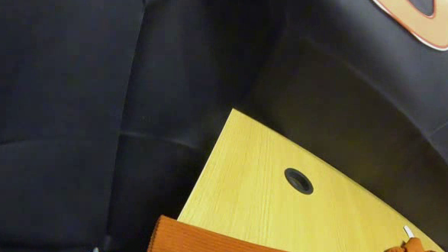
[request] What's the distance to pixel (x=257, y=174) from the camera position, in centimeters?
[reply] 30.1
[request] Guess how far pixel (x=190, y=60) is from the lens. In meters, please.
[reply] 0.402
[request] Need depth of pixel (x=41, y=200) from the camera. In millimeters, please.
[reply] 322
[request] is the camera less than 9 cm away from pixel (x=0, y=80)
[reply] no
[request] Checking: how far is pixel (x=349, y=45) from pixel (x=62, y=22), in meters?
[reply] 0.412
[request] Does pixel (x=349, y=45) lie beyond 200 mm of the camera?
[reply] yes
